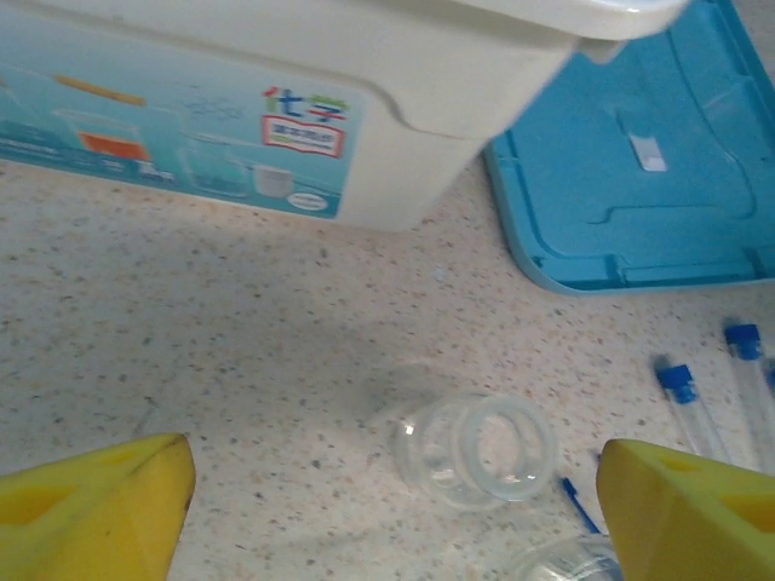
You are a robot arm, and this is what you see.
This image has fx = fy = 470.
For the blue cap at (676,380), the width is 1.5cm.
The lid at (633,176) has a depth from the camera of 30.9cm.
